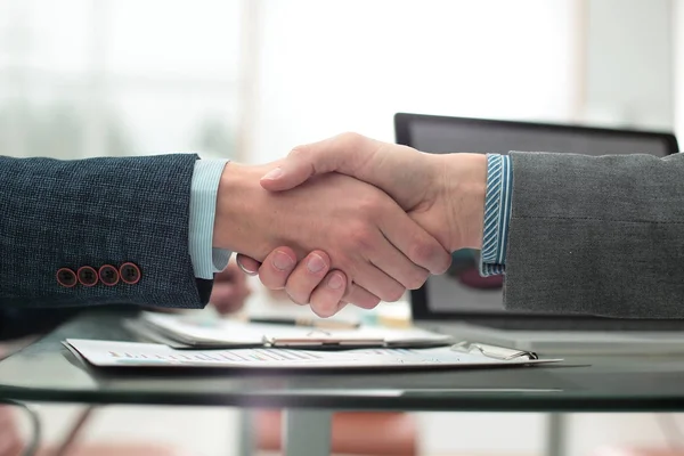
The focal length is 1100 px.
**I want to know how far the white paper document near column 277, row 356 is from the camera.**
It's about 63.7 centimetres away.

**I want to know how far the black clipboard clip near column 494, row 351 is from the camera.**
It's about 66.9 centimetres away.

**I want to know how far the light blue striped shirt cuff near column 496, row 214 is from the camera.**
It's about 77.4 centimetres away.

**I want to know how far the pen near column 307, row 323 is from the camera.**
It's about 89.3 centimetres away.

